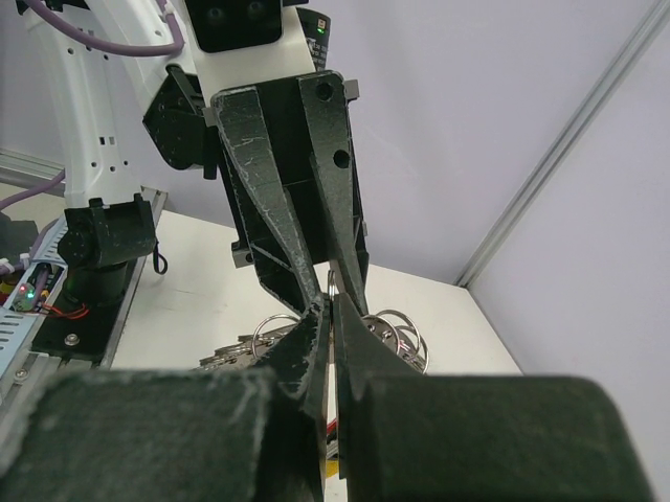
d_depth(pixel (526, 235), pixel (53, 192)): 23.9 centimetres
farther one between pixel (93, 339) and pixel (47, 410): Pixel (93, 339)
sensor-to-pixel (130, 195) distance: 44.8 centimetres
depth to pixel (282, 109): 19.0 centimetres
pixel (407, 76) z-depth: 73.0 centimetres
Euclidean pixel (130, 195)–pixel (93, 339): 17.0 centimetres
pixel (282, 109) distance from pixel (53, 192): 64.4 centimetres
